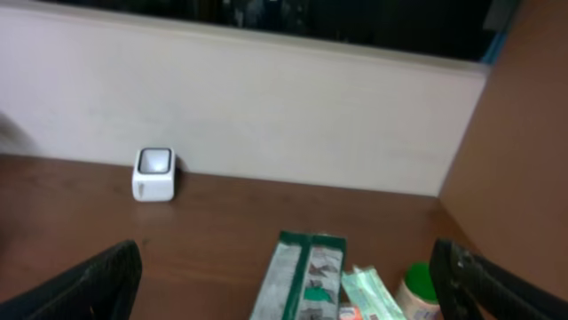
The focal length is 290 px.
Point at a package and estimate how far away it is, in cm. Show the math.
Pixel: (298, 294)
Edges: (265, 274), (340, 283)
Apparent span = √((340 - 265)² + (283 - 274)²) = 76 px
Real span ≈ 13.1 cm
Depth = focal length · real span / apparent span = 290 · 13.1 / 76 = 50.0 cm
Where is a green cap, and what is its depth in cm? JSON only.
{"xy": [417, 279], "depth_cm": 47.5}
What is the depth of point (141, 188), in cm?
64.9
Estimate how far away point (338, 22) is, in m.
0.64
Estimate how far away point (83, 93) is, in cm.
69.0
